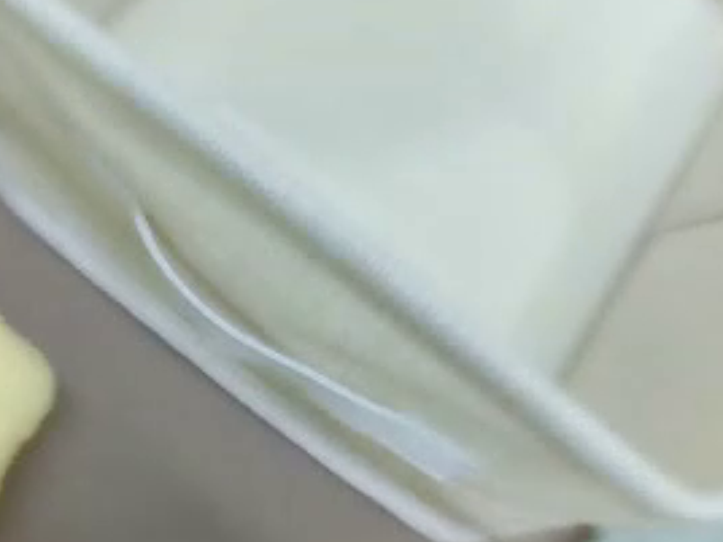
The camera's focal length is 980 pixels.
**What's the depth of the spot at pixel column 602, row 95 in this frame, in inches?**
Approx. 15.1 in

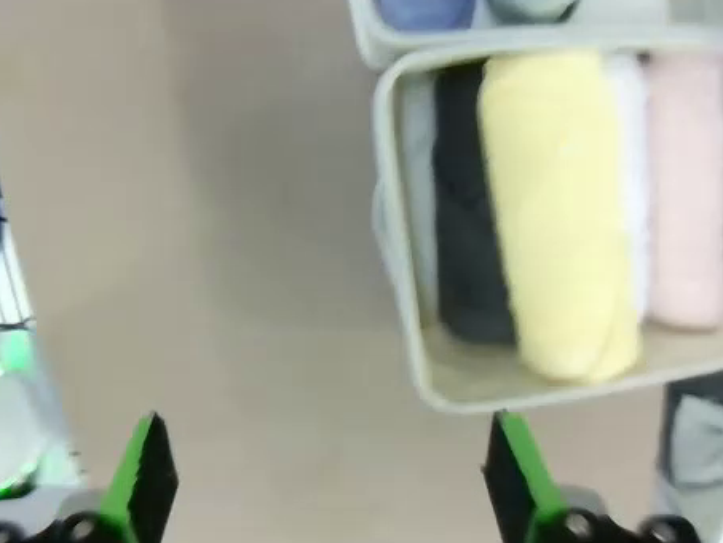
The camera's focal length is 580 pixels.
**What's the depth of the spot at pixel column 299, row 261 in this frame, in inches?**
Approx. 18.9 in

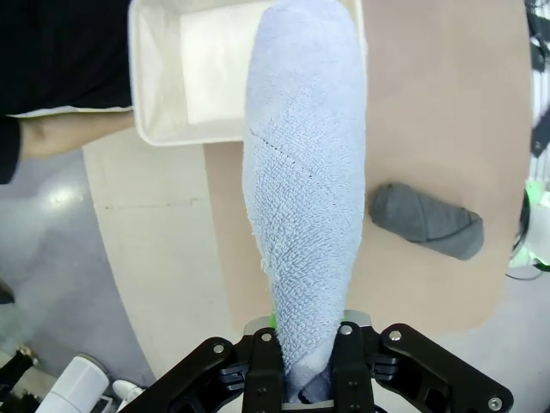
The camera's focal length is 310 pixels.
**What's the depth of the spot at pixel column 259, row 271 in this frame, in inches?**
Approx. 22.8 in

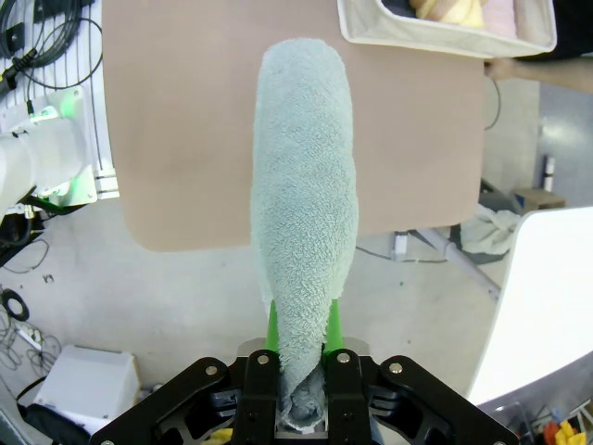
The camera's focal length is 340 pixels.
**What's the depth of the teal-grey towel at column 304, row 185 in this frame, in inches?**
Approx. 5.7 in

